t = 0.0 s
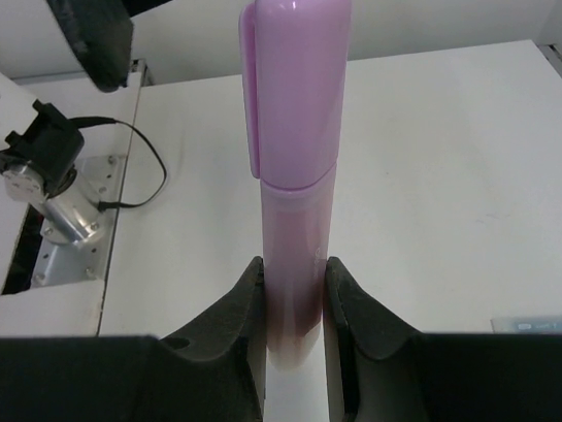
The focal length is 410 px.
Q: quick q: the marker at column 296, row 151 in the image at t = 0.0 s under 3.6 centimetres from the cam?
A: Nope
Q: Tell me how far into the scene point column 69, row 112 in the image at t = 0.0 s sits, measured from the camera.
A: 66.9 centimetres
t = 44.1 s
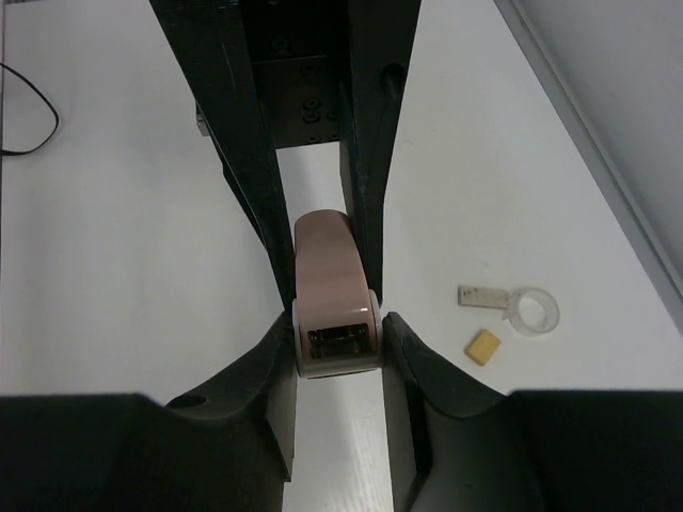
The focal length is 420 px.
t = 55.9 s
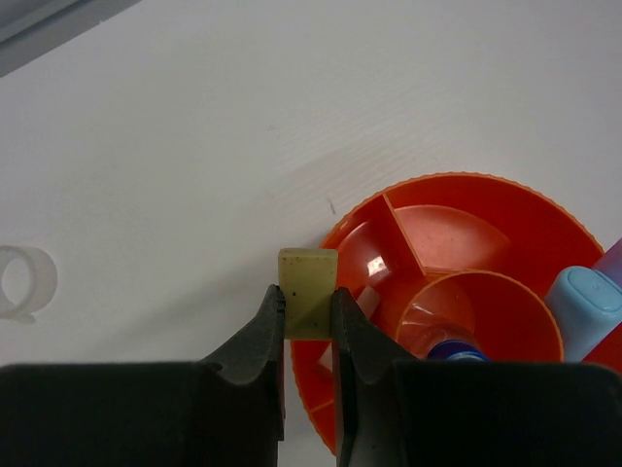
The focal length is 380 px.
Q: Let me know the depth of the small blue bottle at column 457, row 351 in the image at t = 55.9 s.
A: 13.6 centimetres
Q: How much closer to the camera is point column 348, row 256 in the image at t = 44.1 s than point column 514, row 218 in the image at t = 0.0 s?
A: 34.2 centimetres
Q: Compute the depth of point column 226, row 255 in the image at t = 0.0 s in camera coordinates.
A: 49.8 centimetres
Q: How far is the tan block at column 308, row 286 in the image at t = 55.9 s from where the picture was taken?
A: 14.0 centimetres
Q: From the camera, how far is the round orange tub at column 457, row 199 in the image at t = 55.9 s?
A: 21.4 centimetres
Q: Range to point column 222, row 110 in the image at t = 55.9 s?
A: 28.3 centimetres
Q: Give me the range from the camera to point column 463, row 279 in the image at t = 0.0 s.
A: 44.6 centimetres
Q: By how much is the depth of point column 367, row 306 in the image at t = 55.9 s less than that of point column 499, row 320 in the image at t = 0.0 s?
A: 20.2 centimetres
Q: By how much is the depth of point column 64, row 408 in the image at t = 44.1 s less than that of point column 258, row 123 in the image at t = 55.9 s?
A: 24.7 centimetres
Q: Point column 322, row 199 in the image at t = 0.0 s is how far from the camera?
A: 9.5 centimetres
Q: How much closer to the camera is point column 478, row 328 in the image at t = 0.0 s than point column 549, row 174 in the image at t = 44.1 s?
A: 10.9 centimetres
